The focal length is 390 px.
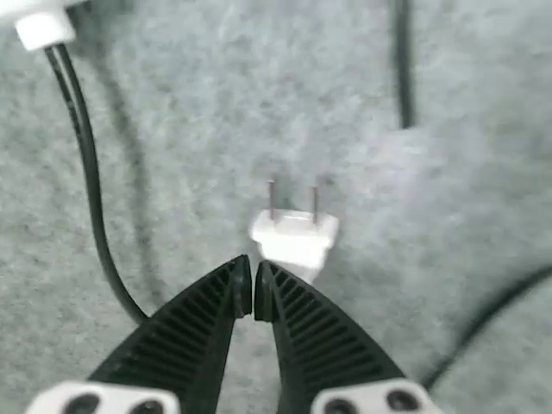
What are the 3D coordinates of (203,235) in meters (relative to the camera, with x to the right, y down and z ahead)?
(-0.027, 0.009, 0.129)

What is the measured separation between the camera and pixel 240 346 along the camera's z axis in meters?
0.152

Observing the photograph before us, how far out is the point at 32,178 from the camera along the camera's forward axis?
0.121m

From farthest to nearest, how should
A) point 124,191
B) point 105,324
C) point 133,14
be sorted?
point 105,324 > point 124,191 > point 133,14

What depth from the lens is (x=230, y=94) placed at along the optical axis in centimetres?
10.8

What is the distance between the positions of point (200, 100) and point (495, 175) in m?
0.090

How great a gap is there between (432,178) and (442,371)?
8.5 centimetres

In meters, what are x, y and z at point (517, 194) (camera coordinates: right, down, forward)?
(0.073, -0.004, 0.121)

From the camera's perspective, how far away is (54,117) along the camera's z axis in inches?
4.42

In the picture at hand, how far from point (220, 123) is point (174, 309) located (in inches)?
2.06

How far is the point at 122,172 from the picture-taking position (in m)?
0.120

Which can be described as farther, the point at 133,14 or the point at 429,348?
the point at 429,348

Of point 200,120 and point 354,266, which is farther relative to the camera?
point 354,266

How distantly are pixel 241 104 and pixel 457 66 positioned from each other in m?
0.059

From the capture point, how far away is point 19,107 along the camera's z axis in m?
0.111

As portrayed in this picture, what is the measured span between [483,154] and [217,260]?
9.0 cm

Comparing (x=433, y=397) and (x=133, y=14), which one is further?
(x=433, y=397)

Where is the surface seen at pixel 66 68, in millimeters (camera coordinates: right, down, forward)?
(-54, -34, 97)

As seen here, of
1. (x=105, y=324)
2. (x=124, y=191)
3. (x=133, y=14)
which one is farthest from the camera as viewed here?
(x=105, y=324)

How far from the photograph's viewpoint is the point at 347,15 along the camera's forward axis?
0.098 m

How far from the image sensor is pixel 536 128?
11.1 cm

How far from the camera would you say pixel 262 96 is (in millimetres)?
108
